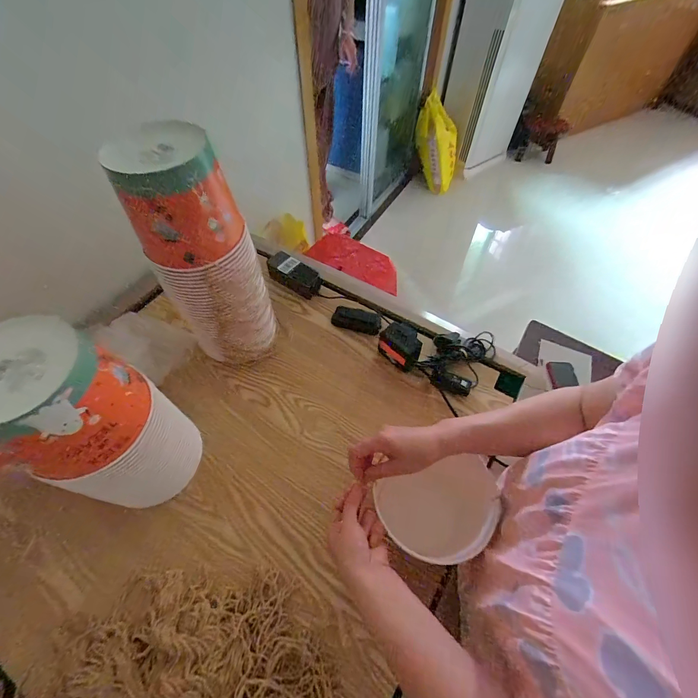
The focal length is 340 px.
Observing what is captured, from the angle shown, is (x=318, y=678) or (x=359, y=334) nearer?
(x=318, y=678)

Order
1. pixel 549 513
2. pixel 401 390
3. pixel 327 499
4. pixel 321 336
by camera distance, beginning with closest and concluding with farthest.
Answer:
pixel 549 513 < pixel 327 499 < pixel 401 390 < pixel 321 336

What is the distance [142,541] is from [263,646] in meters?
0.251

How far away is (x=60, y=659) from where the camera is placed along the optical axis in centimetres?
44.7

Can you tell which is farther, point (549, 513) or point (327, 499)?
point (327, 499)

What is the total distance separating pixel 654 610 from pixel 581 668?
0.063 meters

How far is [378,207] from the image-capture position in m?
2.536

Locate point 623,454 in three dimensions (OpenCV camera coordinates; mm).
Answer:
(224, 86, 280)

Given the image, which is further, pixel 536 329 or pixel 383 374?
pixel 536 329

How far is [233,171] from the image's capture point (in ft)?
4.105

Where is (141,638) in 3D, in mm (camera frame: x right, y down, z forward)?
(-270, 376, 446)

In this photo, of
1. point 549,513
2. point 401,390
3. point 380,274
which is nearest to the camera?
point 549,513

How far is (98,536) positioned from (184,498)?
134 millimetres

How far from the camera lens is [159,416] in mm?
570

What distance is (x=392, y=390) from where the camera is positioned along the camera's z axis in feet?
2.233

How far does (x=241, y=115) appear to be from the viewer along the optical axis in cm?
107.5

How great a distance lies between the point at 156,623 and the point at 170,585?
46mm

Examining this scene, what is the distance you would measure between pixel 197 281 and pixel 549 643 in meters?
0.563

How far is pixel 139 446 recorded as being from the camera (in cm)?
55.5

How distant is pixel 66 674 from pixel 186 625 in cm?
15.5

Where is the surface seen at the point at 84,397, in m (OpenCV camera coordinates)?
(-0.276, 0.051, 0.358)

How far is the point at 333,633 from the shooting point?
0.473 m

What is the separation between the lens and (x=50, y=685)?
428 millimetres
